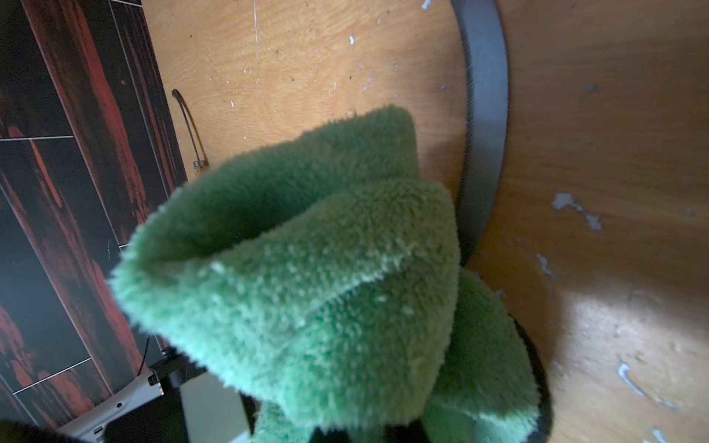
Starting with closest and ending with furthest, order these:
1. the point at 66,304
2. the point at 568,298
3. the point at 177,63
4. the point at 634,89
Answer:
1. the point at 634,89
2. the point at 568,298
3. the point at 177,63
4. the point at 66,304

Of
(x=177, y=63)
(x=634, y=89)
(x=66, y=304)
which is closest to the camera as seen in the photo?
(x=634, y=89)

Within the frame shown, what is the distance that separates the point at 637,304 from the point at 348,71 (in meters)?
0.159

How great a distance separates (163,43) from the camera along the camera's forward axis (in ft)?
1.389

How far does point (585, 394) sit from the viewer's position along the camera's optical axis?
0.098 metres

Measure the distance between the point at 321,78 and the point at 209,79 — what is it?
23.9cm

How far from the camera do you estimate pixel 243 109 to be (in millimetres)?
264

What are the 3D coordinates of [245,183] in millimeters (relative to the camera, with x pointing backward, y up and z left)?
(-62, 8, 28)

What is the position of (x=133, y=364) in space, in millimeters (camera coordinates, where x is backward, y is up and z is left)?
(-658, -359, 597)

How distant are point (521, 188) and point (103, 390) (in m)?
0.975

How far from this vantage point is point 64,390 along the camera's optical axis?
1.883 feet

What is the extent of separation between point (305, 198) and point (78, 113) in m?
0.715

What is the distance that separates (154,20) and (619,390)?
0.678 m

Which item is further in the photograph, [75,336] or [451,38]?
[75,336]

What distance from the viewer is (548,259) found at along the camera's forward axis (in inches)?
3.78

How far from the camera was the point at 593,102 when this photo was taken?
77mm

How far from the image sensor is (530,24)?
0.273 feet

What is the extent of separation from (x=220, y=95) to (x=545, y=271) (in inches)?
14.04

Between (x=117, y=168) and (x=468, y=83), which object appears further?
(x=117, y=168)

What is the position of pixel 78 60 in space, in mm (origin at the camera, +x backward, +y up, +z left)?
(-475, 284, 536)

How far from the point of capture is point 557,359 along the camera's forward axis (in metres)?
0.102

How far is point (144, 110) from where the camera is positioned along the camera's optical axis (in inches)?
21.94
